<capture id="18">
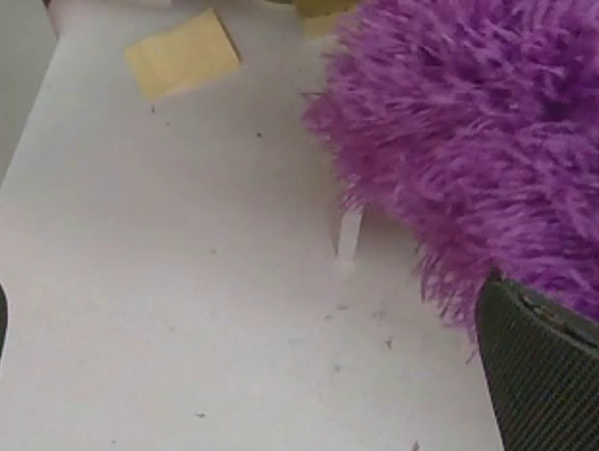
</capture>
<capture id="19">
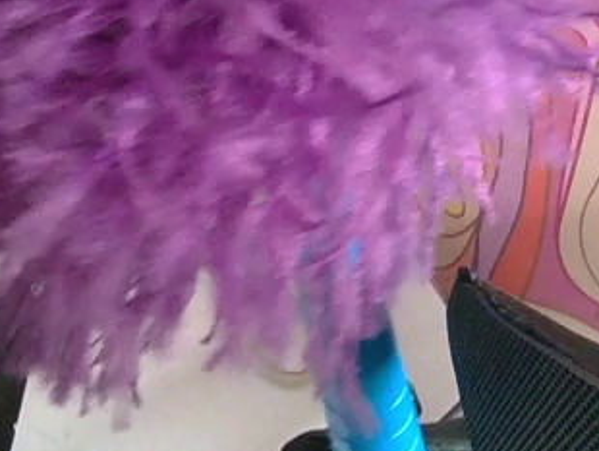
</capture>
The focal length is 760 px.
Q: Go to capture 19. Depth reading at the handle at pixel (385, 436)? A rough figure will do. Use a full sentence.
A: Seen from the camera, the handle at pixel (385, 436) lies at a depth of 17 cm.
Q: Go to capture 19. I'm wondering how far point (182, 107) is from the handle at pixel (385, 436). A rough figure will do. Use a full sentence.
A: The direct distance between the handle at pixel (385, 436) and point (182, 107) works out to 12 cm.
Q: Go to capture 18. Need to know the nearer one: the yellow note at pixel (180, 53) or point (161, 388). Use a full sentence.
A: When the yellow note at pixel (180, 53) and point (161, 388) are compared by distance to the camera, the closer is point (161, 388).
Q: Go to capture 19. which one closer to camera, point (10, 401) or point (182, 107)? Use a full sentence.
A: Of point (10, 401) and point (182, 107), nearest the camera position is point (182, 107).
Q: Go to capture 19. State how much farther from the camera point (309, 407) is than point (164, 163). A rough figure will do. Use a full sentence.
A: The depth of point (309, 407) exceeds that of point (164, 163) by 59 cm.
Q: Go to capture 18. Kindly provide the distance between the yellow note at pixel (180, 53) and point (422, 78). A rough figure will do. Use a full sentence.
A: The real-world distance between the yellow note at pixel (180, 53) and point (422, 78) is approximately 34 cm.
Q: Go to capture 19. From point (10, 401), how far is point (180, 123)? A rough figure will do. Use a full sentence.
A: In the real scene, point (10, 401) and point (180, 123) are separated by 9 cm, point to point.
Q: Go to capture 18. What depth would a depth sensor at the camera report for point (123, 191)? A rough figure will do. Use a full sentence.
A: From where the picture was taken, point (123, 191) is about 51 cm away.
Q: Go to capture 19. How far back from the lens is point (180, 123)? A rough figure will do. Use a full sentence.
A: Judging by eye, point (180, 123) is 7 cm from the camera.
